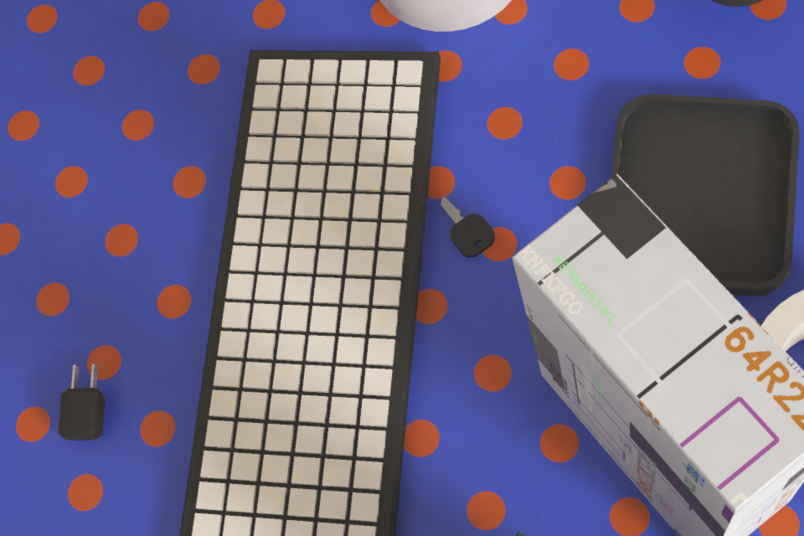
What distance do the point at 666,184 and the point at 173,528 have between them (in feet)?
1.22

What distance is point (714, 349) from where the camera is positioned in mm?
576

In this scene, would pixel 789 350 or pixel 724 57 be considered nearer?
pixel 789 350

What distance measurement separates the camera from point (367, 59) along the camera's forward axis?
0.89 m

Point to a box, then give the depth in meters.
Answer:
(664, 366), 0.577 meters

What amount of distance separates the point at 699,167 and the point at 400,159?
18.9 centimetres

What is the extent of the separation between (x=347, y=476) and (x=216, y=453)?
0.274ft

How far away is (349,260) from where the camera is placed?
0.84 metres

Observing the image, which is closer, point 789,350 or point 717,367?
point 717,367

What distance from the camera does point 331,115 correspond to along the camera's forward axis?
2.864ft

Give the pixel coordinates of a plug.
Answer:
[82, 409]

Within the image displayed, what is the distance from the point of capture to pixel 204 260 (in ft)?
2.86

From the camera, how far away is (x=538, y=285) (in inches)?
23.57

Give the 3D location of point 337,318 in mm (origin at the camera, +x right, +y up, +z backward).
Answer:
(-40, -32, -829)

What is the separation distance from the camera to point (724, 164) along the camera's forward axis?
2.731ft

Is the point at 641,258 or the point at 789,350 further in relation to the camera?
the point at 789,350

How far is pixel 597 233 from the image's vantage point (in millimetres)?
602

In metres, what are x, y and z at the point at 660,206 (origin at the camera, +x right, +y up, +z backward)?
(0.161, 0.038, -0.830)

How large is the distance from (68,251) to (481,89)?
0.30 meters
